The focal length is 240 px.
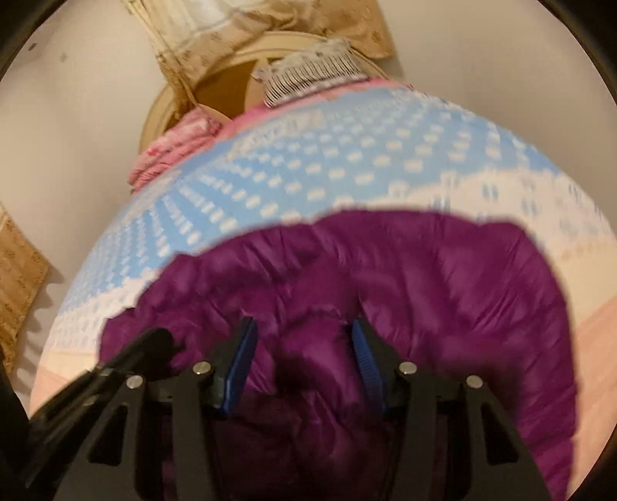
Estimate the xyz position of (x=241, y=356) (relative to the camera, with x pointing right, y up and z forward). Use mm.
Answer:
(-24, -37, 85)

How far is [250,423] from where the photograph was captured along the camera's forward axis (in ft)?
0.331

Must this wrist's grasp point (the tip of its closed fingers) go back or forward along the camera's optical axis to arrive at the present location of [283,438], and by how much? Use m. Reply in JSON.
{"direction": "back", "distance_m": 0.033}

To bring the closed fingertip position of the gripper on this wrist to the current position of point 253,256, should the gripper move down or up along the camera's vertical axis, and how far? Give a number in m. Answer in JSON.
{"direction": "up", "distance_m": 0.041}

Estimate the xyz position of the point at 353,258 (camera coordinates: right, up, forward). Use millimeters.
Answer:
(35, 2, 157)

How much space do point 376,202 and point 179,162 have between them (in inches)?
39.28

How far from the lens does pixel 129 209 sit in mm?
765

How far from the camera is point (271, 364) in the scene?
12.4 cm

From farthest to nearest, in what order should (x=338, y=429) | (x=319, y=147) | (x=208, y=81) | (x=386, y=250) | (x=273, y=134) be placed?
(x=208, y=81) → (x=273, y=134) → (x=319, y=147) → (x=386, y=250) → (x=338, y=429)

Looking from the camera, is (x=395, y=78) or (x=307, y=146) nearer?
(x=307, y=146)

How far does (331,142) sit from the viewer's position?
39.1 cm

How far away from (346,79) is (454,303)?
115.8 cm

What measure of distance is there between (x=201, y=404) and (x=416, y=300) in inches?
4.82

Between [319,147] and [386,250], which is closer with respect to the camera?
[386,250]

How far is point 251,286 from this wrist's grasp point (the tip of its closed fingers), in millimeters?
59

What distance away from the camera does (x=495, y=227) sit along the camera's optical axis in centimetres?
13.7

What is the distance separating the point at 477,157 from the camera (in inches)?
8.96

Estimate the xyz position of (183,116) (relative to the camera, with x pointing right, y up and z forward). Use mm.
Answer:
(-760, 934, 1157)

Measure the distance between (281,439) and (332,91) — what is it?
1122 millimetres

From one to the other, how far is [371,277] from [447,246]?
0.208ft

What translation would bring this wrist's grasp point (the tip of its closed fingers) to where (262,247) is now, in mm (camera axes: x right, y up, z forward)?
(-32, 48, 47)

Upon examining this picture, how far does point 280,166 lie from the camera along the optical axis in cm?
38.9

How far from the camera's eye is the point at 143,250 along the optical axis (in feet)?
1.320

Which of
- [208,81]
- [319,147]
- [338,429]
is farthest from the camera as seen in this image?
[208,81]

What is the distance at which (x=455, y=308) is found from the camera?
12.0 centimetres

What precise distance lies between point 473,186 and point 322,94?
89.5 centimetres

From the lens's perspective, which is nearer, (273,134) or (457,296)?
(457,296)
